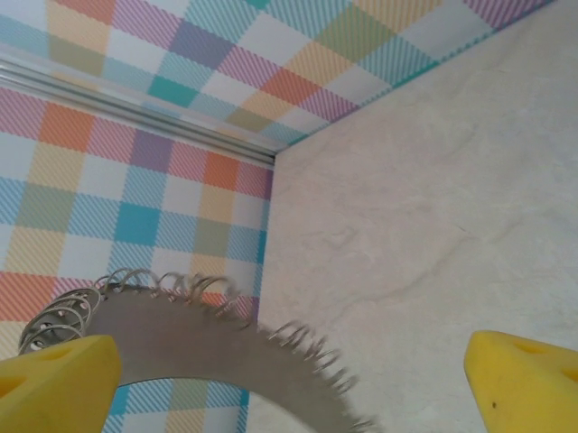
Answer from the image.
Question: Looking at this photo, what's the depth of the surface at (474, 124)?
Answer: 46.0 cm

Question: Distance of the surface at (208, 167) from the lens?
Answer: 89.4 cm

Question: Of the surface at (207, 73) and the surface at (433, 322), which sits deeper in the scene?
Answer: the surface at (207, 73)

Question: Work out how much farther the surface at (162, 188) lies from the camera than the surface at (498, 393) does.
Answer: 74.4 cm

